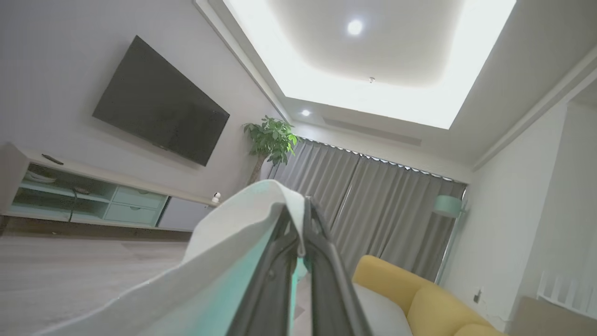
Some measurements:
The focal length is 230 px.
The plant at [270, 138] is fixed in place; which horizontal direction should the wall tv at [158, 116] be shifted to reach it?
right

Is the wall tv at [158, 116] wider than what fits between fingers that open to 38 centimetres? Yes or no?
yes

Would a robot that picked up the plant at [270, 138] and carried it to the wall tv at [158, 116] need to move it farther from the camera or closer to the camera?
closer

